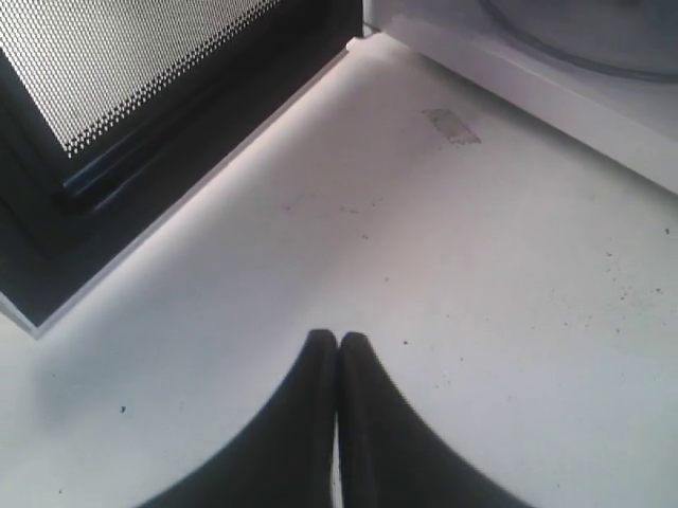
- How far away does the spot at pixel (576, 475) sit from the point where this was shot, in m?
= 0.243
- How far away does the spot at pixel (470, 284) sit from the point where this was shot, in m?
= 0.315
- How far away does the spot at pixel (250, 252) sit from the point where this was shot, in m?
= 0.346
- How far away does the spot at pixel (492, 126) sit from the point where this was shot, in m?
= 0.403
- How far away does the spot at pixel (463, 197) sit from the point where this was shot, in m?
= 0.360
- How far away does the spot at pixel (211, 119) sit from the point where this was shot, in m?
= 0.360
